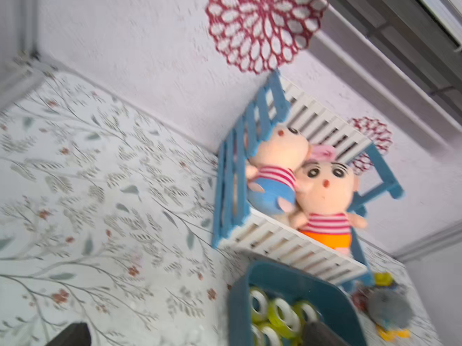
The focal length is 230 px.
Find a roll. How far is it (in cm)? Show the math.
Location: (284, 321)
Endpoints: (270, 302), (296, 336)
Span in pixels = √((296 - 270)² + (336 - 302)²) = 43 px
Actual span ≈ 7.1 cm
Distance from the camera = focal length × actual span / span in pixels = 230 × 7.1 / 43 = 38.0 cm
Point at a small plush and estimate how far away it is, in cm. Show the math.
Location: (282, 153)
Endpoints: (249, 162), (294, 175)
Span in pixels = √((294 - 249)² + (175 - 162)²) = 47 px
Actual span ≈ 8.7 cm
Distance from the camera = focal length × actual span / span in pixels = 230 × 8.7 / 47 = 42.6 cm
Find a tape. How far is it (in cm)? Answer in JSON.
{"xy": [261, 296], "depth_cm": 40.0}
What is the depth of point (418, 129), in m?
0.531
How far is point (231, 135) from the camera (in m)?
0.562
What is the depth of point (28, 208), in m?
0.301
